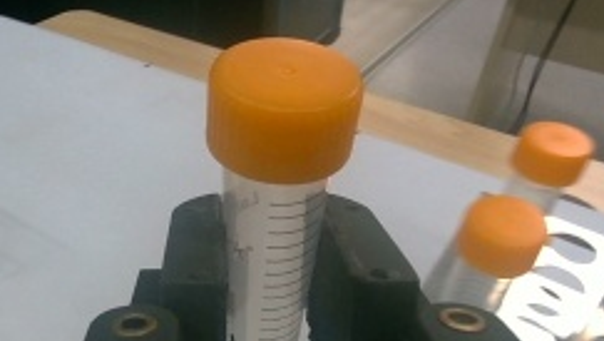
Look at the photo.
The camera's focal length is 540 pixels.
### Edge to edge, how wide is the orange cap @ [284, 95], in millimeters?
18 mm.

